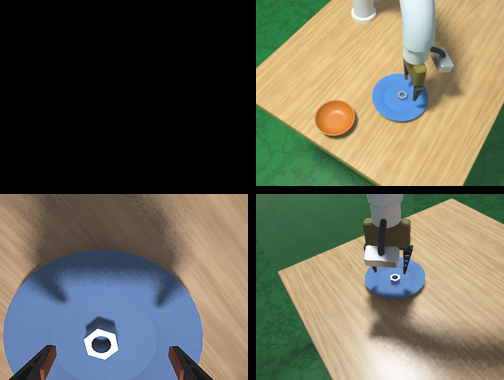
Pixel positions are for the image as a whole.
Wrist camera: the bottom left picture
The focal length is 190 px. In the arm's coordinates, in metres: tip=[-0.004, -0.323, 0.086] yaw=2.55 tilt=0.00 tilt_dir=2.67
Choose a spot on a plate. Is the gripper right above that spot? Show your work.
Plate: at (112, 300)
Where the gripper would land: (113, 317)
Offset right in the image: about -0.001 m
Offset up in the image: about 0.015 m
Image right, in the arm's axes = (cos(yaw), sin(yaw)) = (cos(2.55), sin(2.55)) = (-0.830, 0.558)
Image up, in the arm's axes = (-sin(yaw), cos(yaw)) = (-0.558, -0.830)
Move = offset right * image right + offset up * image up = -0.001 * (-0.830, 0.558) + 0.015 * (-0.558, -0.830) = (-0.008, -0.013) m
New position = tip + move = (-0.004, -0.323) + (-0.008, -0.013) = (-0.012, -0.336) m
Length of the move = sqrt((-0.008)^2 + (-0.013)^2) = 0.015 m
Lined up (within 0.02 m)? 0.015 < 0.02, so yes
